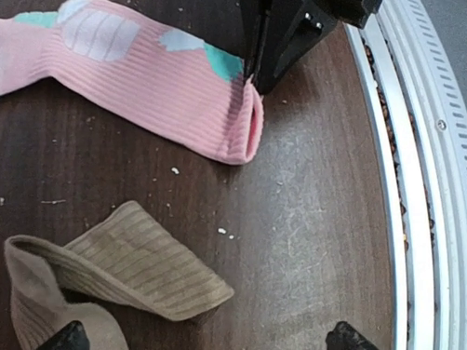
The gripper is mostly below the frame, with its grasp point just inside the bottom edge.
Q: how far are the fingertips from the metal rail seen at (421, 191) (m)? 0.219 meters.
